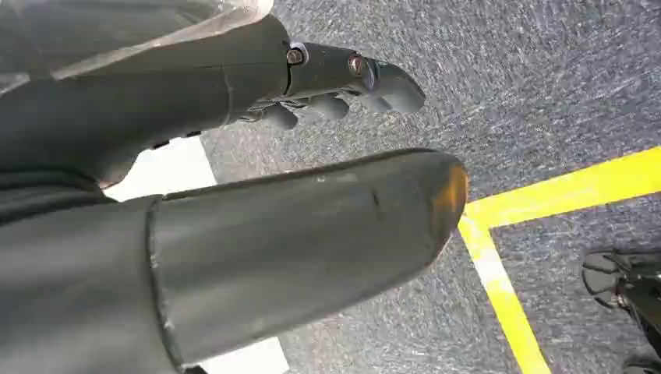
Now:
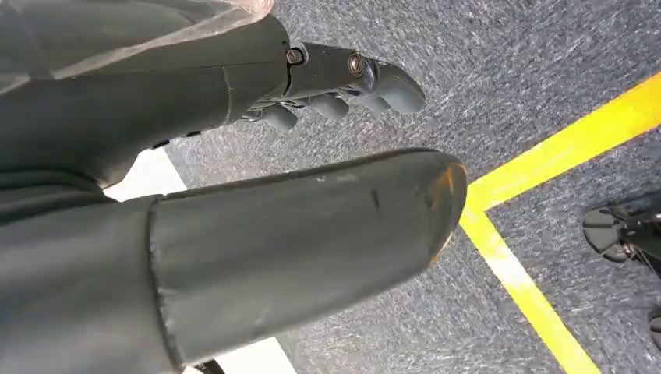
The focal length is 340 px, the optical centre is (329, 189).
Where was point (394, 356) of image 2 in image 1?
[371, 341]
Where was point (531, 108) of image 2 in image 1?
[560, 139]
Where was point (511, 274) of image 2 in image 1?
[501, 293]
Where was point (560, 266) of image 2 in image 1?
[550, 297]
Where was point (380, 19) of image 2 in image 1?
[426, 13]
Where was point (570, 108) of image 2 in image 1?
[599, 148]
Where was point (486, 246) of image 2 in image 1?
[482, 261]
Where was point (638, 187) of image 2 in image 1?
[648, 241]
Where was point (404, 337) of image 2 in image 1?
[384, 327]
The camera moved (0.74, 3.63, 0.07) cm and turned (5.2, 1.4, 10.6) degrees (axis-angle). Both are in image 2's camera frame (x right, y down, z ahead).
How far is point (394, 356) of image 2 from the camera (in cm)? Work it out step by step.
In image 1: (371, 341)
Lens distortion: small
Without the rotation = (371, 341) rotated by (-5.2, -1.4, -10.6) degrees = (396, 369)
Disparity in y = 369 - 356 = 13 px
Pixels from centre = 369 - 189 = 180 px
Depth = (focal length · move down - pixels from centre · move ahead) / disparity = (340 · 3.63 - 180 · 0.07) / 13 = (1234.2 - 12.6) / 13 = 1221.6 / 13 = 94.0 cm
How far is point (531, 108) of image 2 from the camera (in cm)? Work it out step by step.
In image 1: (560, 139)
Lens distortion: small
Without the rotation = (560, 139) rotated by (-5.2, -1.4, -10.6) degrees = (535, 131)
Disparity in y = 131 - 108 = 23 px
Pixels from centre = 131 - 189 = -58 px
Depth = (focal length · move down - pixels from centre · move ahead) / disparity = (340 · 3.63 - (-58) · 0.07) / 23 = (1234.2 - (-4.06)) / 23 = 1238.26 / 23 = 53.8 cm
